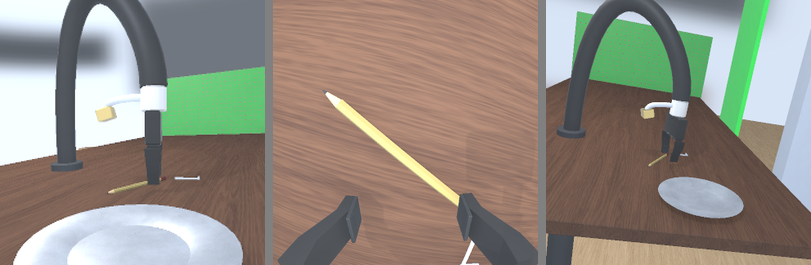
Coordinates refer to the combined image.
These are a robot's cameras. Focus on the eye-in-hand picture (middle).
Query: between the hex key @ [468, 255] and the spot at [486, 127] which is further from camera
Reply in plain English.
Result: The hex key @ [468, 255] lies farther out.
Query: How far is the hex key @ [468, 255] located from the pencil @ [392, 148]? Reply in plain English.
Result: approx 12.8 cm
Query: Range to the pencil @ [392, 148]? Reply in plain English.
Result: Roughly 13.0 cm from the viewpoint.
